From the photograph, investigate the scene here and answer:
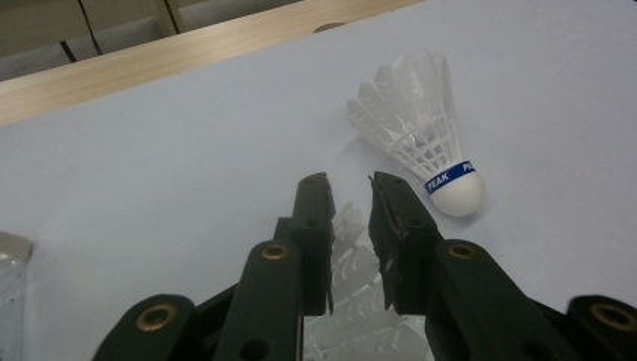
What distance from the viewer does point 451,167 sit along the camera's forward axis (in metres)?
0.157

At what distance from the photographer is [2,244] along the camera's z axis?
0.152 m

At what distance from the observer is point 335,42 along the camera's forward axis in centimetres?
27.2

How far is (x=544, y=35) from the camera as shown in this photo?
27.1 cm

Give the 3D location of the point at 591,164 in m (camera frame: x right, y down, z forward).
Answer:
(0.159, -0.009, 0.189)

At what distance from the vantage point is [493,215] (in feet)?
0.561

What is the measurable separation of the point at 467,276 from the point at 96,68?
1.155ft

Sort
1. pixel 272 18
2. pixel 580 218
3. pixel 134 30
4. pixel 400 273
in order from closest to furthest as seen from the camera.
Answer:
pixel 400 273 → pixel 580 218 → pixel 272 18 → pixel 134 30

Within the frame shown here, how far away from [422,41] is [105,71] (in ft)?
0.924

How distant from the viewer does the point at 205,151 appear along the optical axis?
20.4 centimetres

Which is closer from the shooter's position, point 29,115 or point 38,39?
point 29,115

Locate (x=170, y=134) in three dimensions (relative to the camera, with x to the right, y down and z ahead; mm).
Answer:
(-97, -30, 213)

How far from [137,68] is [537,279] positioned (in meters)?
0.339

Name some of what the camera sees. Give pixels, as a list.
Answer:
- shuttlecock [353, 263]

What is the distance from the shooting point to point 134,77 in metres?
0.288

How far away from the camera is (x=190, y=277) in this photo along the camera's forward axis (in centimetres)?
15.6

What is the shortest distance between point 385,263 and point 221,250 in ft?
0.334
